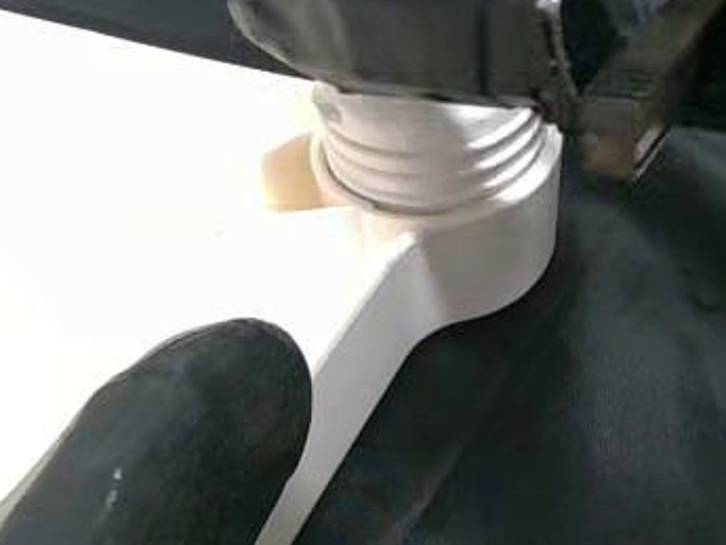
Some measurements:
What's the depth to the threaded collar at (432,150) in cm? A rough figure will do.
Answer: About 16 centimetres.
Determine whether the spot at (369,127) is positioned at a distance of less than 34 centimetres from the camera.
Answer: Yes.
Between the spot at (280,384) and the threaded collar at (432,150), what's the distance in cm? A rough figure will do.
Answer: About 8 centimetres.
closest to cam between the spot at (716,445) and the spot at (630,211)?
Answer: The spot at (716,445).
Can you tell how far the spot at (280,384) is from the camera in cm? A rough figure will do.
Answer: About 9 centimetres.
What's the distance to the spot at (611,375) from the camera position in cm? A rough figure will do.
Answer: About 17 centimetres.
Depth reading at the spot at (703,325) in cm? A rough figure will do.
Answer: About 18 centimetres.
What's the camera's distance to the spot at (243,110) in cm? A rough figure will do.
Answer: About 20 centimetres.
